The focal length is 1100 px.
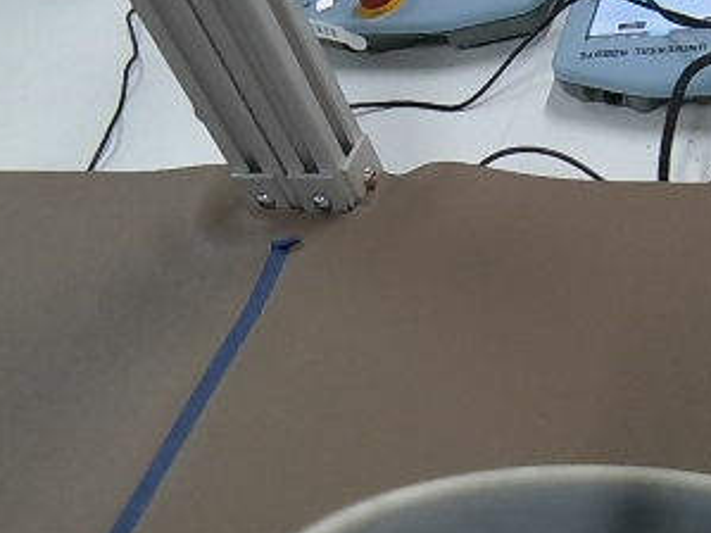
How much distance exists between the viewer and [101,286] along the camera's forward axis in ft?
1.884

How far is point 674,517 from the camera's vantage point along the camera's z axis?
0.140m

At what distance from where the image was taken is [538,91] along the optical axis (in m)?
0.724

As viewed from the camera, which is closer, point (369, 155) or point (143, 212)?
point (369, 155)

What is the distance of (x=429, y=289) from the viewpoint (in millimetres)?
480

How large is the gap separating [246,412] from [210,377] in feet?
0.108

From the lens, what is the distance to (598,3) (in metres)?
0.720

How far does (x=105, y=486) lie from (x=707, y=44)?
424mm

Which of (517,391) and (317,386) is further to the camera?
(317,386)

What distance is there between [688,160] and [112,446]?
0.355 meters

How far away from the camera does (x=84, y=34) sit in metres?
1.043

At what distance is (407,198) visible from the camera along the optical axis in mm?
526

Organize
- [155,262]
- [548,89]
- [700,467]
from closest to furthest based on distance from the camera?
[700,467]
[155,262]
[548,89]

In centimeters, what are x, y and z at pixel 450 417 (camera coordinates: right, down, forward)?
(3.7, 5.9, 42.6)

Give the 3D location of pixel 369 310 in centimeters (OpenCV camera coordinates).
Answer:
(0.6, 1.9, 48.5)

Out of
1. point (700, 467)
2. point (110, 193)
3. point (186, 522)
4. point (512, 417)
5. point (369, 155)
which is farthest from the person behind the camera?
point (110, 193)

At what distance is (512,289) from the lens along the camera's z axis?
46.1cm

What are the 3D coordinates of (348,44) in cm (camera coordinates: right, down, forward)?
(-0.4, -16.0, 82.2)

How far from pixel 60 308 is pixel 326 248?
0.145 meters

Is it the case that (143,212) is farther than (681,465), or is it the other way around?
(143,212)

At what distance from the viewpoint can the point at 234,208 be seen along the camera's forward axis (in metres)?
0.574

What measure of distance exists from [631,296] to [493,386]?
67 millimetres
